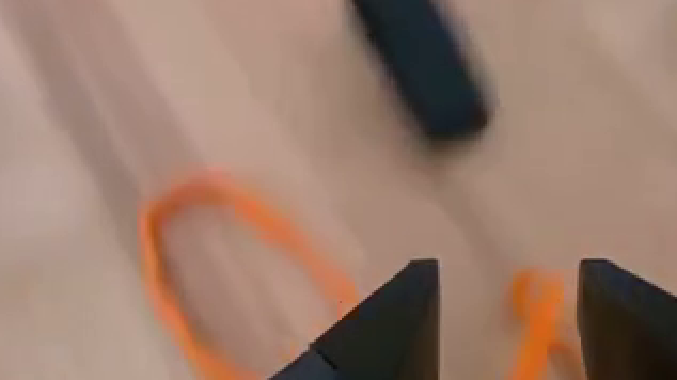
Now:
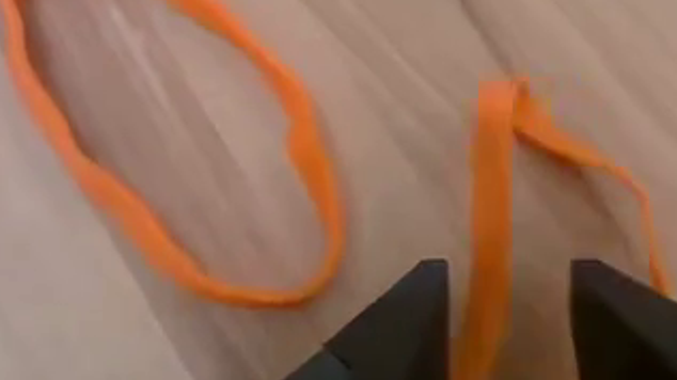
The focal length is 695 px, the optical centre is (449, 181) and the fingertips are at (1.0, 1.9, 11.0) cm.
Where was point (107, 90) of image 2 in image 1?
[214, 300]
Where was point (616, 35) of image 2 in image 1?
[580, 236]
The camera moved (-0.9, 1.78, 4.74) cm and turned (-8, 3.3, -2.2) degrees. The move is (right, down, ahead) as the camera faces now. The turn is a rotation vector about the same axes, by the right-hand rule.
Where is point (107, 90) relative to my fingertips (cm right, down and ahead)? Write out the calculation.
Same point in image 1: (214, 300)
Lens distortion: small
With the camera's turn undone = (214, 300) rotated by (8, -3.3, 2.2) degrees = (169, 193)
Parallax in y = 193 − 90 = 103 px
Pixels from centre = 193 − 181 = 12 px
Depth = (focal length × move down − pixels from centre × move ahead) / parallax = (695 × 1.78 − 12 × 4.74) / 103 = (1237.1 − 56.88) / 103 = 1180.22 / 103 = 11.5 cm
Right of the camera = (x − centre x) × depth / focal length = (107 − 449) × 11.5 / 695 = -5.7 cm
Down from the camera = (y − centre y) × depth / focal length = (90 − 181) × 11.5 / 695 = -1.5 cm
Offset = (right, down, depth) − fingertips = (-5.7, -1.5, 11.5) − (1.0, 1.9, 11.0) = (-6.7, -3.4, 0.5) cm
Would closing now pinch that exact spot? no
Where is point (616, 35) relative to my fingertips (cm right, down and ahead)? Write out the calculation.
Same point in image 1: (580, 236)
Lens distortion: small
With the camera's turn undone = (580, 236) rotated by (8, -3.3, 2.2) degrees = (538, 143)
Parallax in y = 143 − 35 = 108 px
Pixels from centre = 143 − 181 = -38 px
Depth = (focal length × move down − pixels from centre × move ahead) / parallax = (695 × 1.78 − (-38) × 4.74) / 108 = (1237.1 − (-180.12)) / 108 = 1417.22 / 108 = 13.1 cm
Right of the camera = (x − centre x) × depth / focal length = (616 − 449) × 13.1 / 695 = 3.1 cm
Down from the camera = (y − centre y) × depth / focal length = (35 − 181) × 13.1 / 695 = -2.8 cm
Offset = (right, down, depth) − fingertips = (3.1, -2.8, 13.1) − (1.0, 1.9, 11.0) = (2.1, -4.7, 2.1) cm
Would closing now pinch that exact spot? no
